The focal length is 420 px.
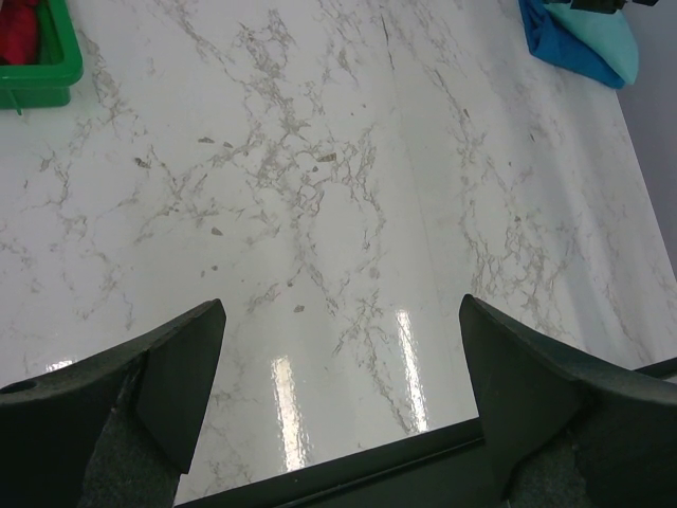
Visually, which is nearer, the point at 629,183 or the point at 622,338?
the point at 622,338

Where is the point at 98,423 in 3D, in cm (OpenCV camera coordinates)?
(-4.4, 3.0, 7.4)

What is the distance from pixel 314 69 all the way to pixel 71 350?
37.1 centimetres

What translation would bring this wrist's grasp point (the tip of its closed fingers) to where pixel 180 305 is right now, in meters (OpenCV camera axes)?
(-0.136, 0.023, 0.199)

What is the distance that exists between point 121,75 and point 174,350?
36.5 centimetres

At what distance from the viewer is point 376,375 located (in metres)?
0.411

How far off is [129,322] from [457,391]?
0.332m

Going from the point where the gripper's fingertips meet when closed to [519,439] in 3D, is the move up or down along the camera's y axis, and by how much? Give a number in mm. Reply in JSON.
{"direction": "down", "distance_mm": 25}

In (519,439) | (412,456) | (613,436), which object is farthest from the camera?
(412,456)

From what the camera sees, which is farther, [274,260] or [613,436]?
[274,260]

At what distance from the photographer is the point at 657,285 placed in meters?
0.671

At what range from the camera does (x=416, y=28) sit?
1.861 feet

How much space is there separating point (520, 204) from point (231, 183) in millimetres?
394

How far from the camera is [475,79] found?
0.595m

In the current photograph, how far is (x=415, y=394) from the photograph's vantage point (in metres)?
0.425

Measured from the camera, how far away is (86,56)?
365mm

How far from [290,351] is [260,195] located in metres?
0.153

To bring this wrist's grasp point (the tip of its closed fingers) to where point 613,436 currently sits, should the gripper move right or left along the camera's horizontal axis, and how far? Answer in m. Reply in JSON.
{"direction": "right", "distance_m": 0.044}

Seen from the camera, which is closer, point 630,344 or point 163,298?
point 163,298

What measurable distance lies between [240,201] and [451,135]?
0.301 m

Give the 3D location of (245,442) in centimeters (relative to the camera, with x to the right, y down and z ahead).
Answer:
(-8.2, 15.6, 34.4)

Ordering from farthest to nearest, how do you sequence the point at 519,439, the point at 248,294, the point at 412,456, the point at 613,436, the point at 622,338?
the point at 622,338
the point at 412,456
the point at 248,294
the point at 519,439
the point at 613,436

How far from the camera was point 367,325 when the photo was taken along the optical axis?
0.421 meters

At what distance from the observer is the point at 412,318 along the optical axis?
0.446 m

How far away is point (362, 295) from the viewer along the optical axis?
426mm

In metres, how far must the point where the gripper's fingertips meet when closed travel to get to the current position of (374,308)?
0.284

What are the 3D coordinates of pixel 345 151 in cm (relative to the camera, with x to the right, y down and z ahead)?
(0.2, -11.6, 46.2)
